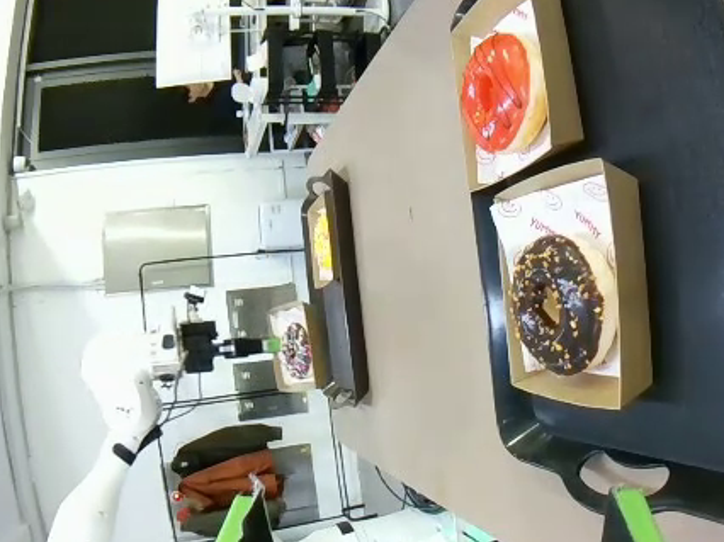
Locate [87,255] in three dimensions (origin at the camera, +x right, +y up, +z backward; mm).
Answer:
(-1928, 140, -4046)

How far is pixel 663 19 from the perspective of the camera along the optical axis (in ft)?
1.000

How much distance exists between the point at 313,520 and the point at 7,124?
3.591 metres

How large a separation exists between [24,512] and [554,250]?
4.181 m

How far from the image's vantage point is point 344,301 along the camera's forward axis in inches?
38.64

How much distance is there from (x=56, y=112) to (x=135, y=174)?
781 mm

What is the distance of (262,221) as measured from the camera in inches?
174.34

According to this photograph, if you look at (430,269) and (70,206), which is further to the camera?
(70,206)

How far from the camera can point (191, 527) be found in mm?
4036

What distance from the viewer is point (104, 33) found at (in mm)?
3958

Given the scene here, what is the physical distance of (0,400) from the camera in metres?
3.451

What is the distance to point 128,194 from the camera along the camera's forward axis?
418.0 centimetres

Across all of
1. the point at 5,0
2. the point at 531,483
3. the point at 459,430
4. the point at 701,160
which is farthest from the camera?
the point at 5,0

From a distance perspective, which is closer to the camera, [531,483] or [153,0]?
[531,483]

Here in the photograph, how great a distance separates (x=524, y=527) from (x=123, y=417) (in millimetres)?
747

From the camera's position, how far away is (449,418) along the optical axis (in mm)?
660

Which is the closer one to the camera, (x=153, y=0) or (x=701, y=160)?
(x=701, y=160)

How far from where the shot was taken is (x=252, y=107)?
10.507 feet

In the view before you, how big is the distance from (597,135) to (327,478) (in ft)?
14.241

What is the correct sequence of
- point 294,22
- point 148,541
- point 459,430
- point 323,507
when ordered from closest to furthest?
1. point 459,430
2. point 294,22
3. point 148,541
4. point 323,507

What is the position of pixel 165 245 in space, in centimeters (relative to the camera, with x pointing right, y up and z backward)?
(-139.0, 19.8, -422.2)

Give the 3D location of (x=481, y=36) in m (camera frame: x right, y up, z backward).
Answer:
(0.094, 0.194, -0.475)

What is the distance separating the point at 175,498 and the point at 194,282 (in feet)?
4.966
